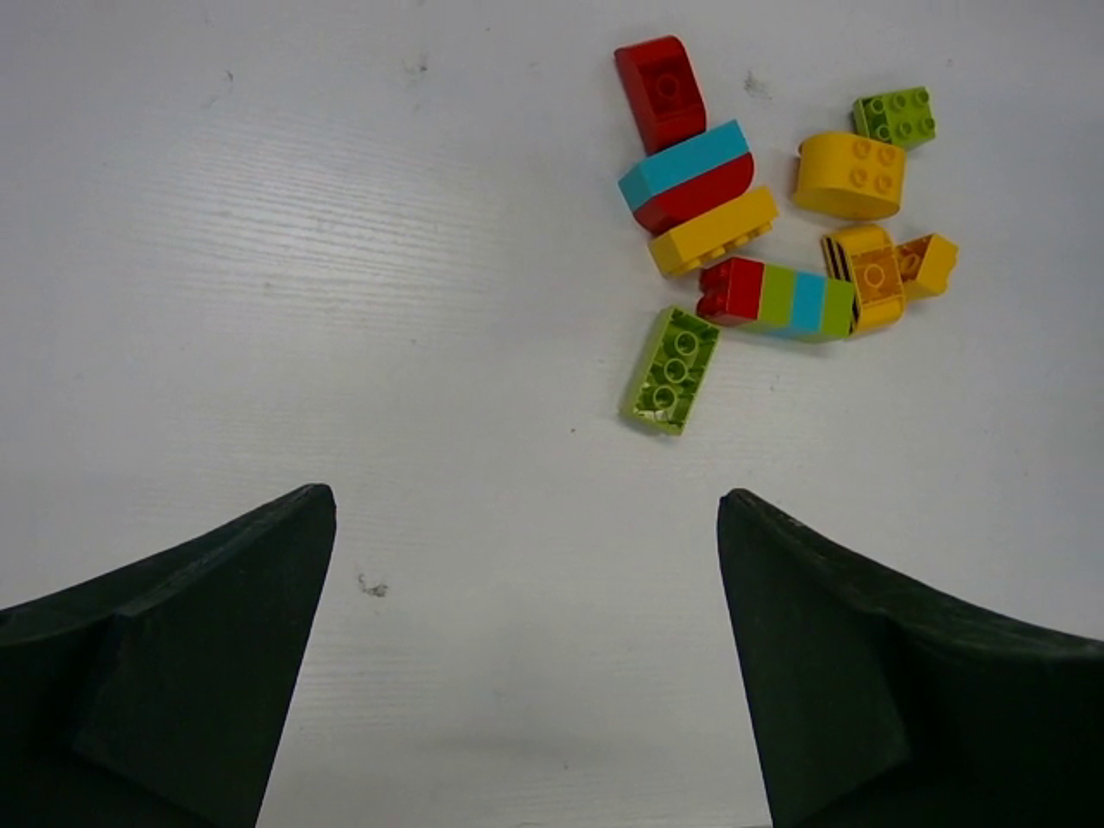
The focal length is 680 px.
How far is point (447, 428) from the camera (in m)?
0.352
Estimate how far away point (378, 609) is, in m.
0.345
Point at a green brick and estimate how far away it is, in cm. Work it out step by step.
Position in the image: (664, 387)
Edges: (649, 426), (692, 315)
Apparent size = sqrt((692 - 649)**2 + (426 - 315)**2) = 119 px
Real size ~ 6.4 cm
Depth = focal length * real size / apparent size = 680 * 6.4 / 119 = 36.6 cm
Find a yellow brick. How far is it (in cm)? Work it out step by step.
Position in the image: (730, 225)
Edges: (656, 263), (775, 204)
Apparent size = sqrt((775 - 656)**2 + (263 - 204)**2) = 133 px
Real size ~ 7.0 cm
Depth = focal length * real size / apparent size = 680 * 7.0 / 133 = 35.8 cm
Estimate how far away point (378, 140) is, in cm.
34.4
